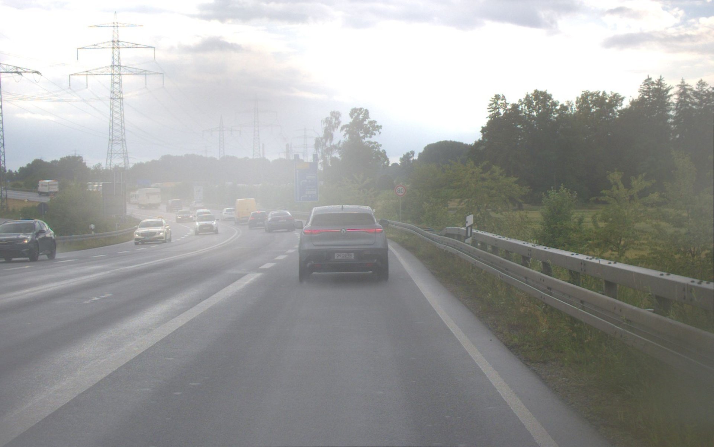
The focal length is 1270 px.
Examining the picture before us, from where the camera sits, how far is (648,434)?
851 centimetres

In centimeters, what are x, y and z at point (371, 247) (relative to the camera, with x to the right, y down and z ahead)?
(31, 53, 2369)

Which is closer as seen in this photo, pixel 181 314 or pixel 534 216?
pixel 181 314

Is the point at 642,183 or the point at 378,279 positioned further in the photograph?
the point at 642,183

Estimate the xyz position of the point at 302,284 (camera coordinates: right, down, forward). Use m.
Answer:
(-0.99, 1.22, 24.10)

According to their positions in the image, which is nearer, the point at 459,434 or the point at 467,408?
the point at 459,434

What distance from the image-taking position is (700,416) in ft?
28.4

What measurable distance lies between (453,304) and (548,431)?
1039 cm

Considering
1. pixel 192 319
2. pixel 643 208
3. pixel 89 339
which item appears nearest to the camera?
pixel 89 339

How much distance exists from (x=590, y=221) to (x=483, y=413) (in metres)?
54.4

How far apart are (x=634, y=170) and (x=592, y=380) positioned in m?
41.4

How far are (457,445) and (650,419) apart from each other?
1.73 metres

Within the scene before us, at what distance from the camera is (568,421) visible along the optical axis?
8.78 meters

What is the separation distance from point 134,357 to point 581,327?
459cm

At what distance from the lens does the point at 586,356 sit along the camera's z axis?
39.2 feet

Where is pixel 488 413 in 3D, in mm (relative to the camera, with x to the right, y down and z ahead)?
(960, 1390, 9176)

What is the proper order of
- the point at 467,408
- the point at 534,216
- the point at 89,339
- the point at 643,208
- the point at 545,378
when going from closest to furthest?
1. the point at 467,408
2. the point at 545,378
3. the point at 89,339
4. the point at 643,208
5. the point at 534,216

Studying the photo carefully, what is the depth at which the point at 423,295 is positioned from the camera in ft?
67.4

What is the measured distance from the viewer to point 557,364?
478 inches

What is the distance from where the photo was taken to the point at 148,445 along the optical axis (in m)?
7.91

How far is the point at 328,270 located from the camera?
930 inches

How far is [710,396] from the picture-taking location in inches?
348

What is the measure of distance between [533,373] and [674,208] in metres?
41.4
